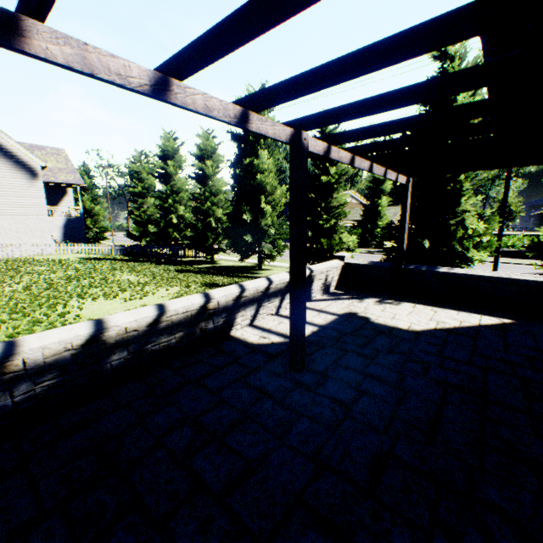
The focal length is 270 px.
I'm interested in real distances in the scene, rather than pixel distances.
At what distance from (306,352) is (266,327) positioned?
1187 mm

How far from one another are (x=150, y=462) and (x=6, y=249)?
68.2 ft

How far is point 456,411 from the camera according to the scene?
2904 mm

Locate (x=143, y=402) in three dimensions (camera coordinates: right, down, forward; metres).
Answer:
(-1.46, 1.50, 3.10)

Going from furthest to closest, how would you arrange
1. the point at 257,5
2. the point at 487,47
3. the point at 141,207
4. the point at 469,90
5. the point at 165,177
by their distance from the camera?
the point at 141,207, the point at 165,177, the point at 469,90, the point at 487,47, the point at 257,5

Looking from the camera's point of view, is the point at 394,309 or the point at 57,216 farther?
the point at 57,216

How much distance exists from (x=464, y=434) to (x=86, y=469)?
341 centimetres

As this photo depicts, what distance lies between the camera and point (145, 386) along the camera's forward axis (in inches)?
134

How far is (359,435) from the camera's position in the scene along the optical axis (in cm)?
260

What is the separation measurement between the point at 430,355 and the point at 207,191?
20874mm

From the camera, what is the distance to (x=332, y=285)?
310 inches

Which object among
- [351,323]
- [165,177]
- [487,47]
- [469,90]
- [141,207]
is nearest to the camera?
[487,47]

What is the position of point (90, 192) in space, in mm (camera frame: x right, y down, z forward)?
(-26604, -11651, 39875)

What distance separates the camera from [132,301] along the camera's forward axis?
7.93 meters

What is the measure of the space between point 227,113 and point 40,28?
1.26 meters

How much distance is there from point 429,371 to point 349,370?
1072mm

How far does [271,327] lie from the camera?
526 cm

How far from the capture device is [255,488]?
2.10 m

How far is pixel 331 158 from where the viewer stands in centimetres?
379

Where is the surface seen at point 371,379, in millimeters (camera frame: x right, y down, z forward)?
(1286, 1395, 3502)

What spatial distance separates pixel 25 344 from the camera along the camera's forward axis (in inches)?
110

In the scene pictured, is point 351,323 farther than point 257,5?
Yes

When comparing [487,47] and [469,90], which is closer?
[487,47]
